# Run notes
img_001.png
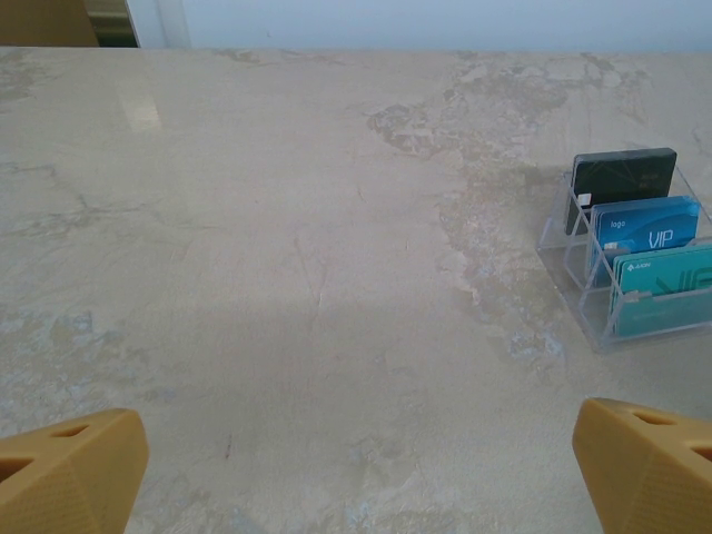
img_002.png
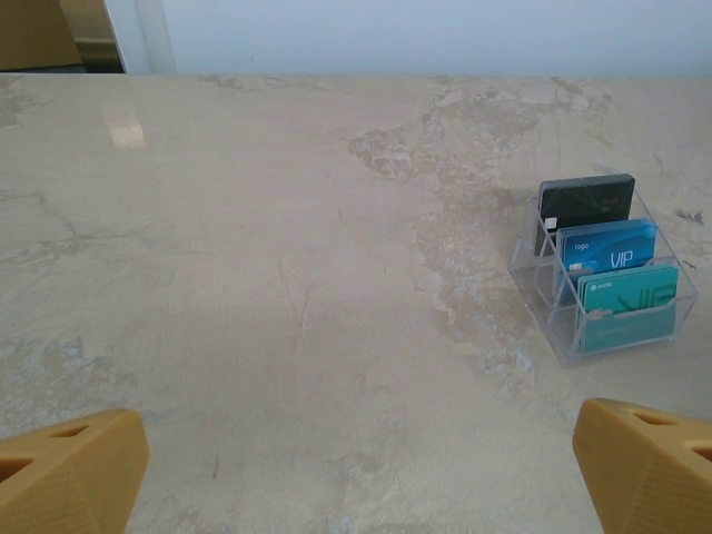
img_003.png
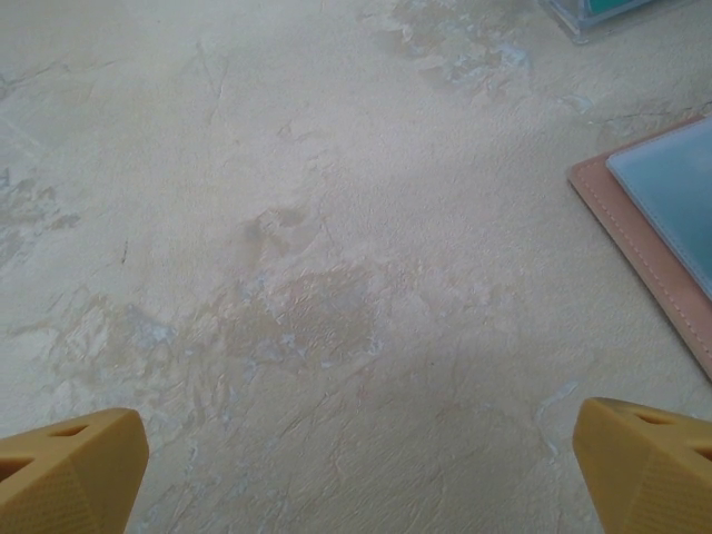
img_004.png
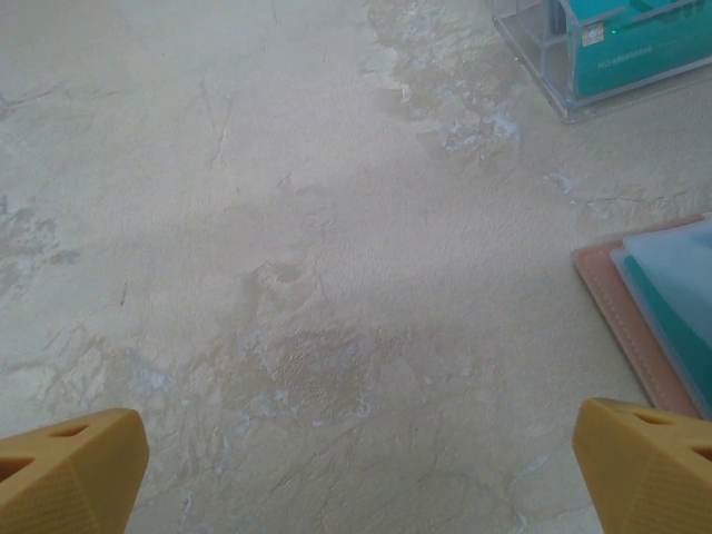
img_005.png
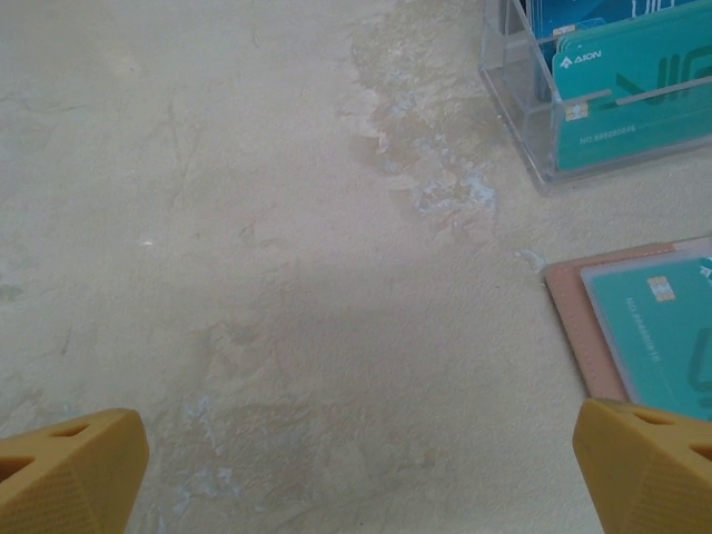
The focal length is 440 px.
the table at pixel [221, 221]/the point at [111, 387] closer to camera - The point at [111, 387].
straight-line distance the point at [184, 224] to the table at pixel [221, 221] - 0.022 meters.
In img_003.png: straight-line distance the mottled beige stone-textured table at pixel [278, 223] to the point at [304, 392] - 0.082 meters.
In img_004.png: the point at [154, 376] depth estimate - 0.210 meters.
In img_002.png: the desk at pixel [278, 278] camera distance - 0.347 meters.
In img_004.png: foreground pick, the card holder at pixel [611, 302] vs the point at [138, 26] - The card holder at pixel [611, 302].
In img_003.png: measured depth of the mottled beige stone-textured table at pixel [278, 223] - 0.211 meters.
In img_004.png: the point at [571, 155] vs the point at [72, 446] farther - The point at [571, 155].
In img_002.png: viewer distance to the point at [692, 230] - 0.433 meters.
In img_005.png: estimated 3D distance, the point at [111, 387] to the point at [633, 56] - 0.287 meters.
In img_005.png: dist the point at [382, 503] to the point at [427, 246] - 0.116 meters.
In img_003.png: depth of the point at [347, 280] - 0.189 meters.
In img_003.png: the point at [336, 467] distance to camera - 0.158 meters.
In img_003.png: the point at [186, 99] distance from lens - 0.269 meters.
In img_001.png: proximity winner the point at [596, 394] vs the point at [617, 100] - The point at [596, 394].
